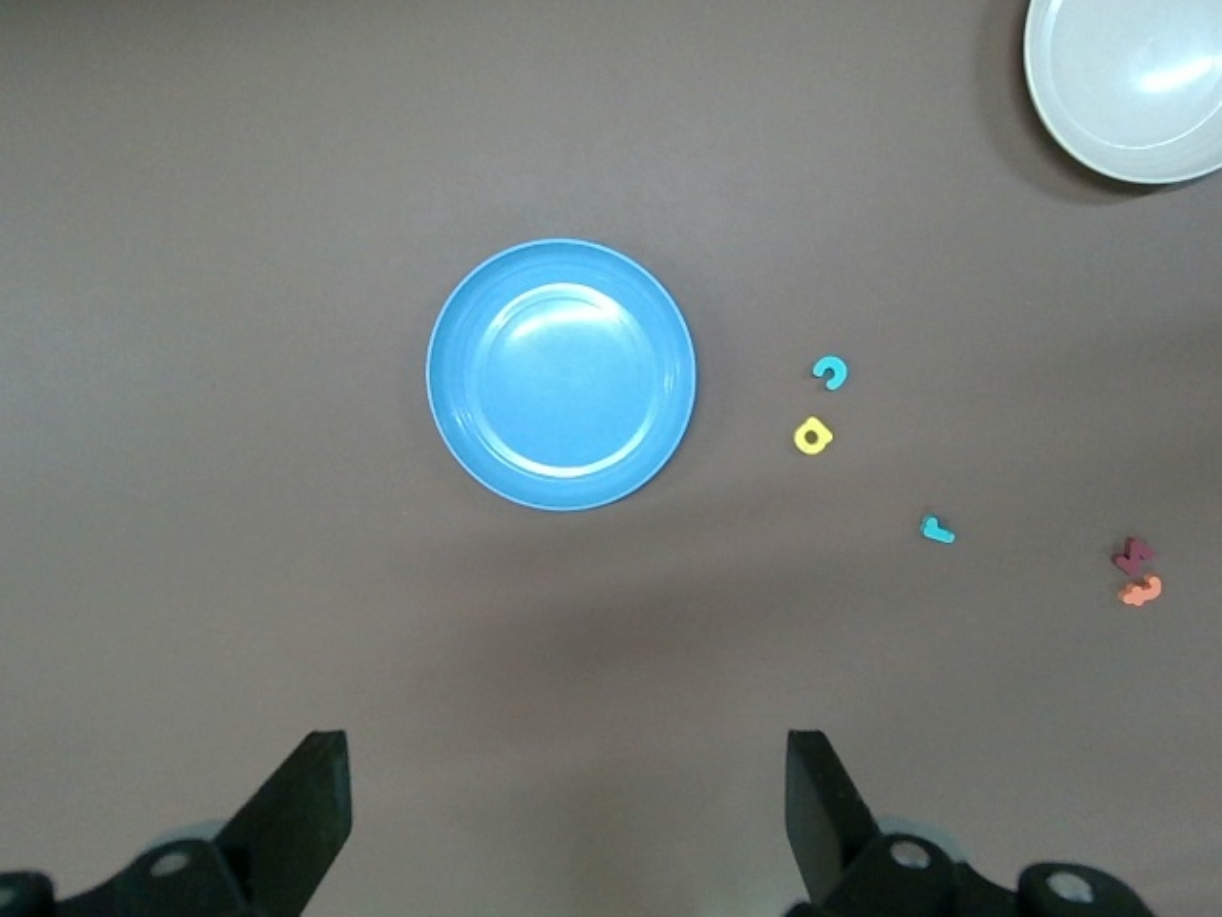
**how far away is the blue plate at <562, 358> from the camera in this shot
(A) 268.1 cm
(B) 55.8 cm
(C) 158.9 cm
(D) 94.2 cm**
(B)

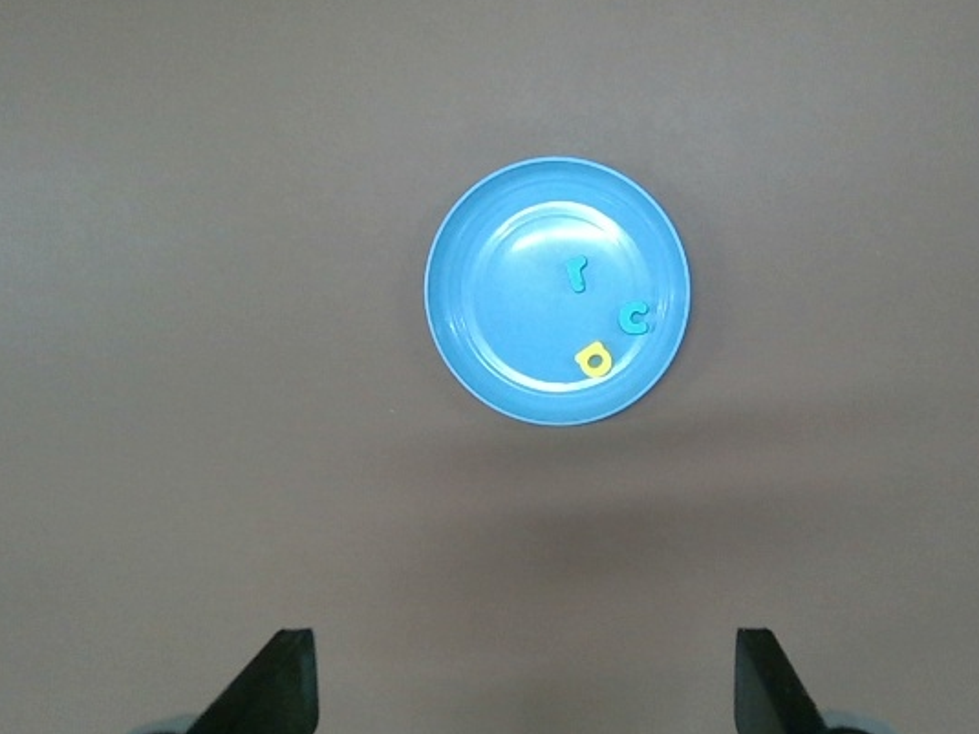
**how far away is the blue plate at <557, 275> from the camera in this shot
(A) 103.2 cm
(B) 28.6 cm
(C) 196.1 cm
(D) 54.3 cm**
(D)

